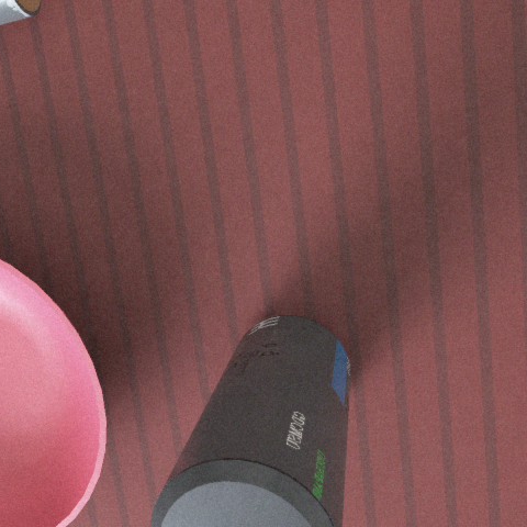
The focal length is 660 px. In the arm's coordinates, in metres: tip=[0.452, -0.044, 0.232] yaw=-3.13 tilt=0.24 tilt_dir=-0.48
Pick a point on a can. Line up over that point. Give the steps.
Can: pixel (268, 436)
Spot straight below the gripper: (321, 224)
Offset right in the image ≈ -0.007 m
Offset up in the image ≈ -0.041 m
Image right, in the arm's axes = (cos(yaw), sin(yaw)) = (cos(-3.13), sin(-3.13)) = (-1.000, -0.012)
Image up, in the arm's axes = (-sin(yaw), cos(yaw)) = (0.012, -1.000)
Move = offset right · image right + offset up · image up = -0.007 · (-1.000, -0.012) + (-0.041) · (0.012, -1.000) = (0.007, 0.041) m
Goal = tip + move = (0.452, -0.044) + (0.007, 0.041) = (0.459, -0.003) m
Length of the move = √(0.007² + 0.041²) = 0.042 m
Lined up to begin with (within 0.02 m)? 0.042 ≥ 0.02, so no
